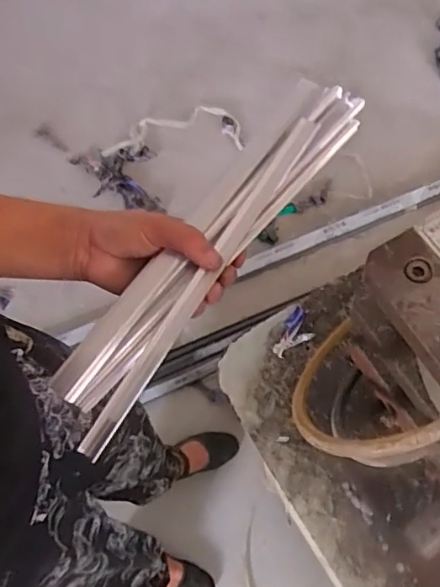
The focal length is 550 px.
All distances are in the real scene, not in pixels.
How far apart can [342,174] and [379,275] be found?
54.59 inches

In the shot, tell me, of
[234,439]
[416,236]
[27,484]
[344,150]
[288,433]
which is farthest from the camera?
[344,150]

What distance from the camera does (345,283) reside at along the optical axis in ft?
2.088

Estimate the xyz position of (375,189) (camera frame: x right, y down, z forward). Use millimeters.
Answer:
(539, -355, 1909)

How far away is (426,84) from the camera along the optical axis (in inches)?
75.96

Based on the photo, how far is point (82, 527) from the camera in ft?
2.027

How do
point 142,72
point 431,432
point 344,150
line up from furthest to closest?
point 142,72 → point 344,150 → point 431,432

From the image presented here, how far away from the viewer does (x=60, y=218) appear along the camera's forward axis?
46.1 centimetres

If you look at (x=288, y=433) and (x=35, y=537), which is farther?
(x=288, y=433)

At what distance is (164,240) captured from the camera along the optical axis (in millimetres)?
450

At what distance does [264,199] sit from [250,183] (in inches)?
0.80

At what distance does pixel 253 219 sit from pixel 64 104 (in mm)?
1973

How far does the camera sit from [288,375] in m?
0.589

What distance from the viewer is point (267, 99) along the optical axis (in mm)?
2124

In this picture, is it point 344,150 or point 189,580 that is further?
point 344,150

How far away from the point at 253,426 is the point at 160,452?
56.6 cm

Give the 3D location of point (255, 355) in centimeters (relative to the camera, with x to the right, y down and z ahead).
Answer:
(4.0, 6.9, 61.0)

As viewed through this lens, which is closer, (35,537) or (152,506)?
(35,537)

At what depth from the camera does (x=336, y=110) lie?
0.504m

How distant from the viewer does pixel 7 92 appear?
7.577ft

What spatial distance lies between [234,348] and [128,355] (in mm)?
188

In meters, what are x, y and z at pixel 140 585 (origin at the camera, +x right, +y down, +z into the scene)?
(-0.142, 0.529, 0.975)

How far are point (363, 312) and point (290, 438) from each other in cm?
22.1
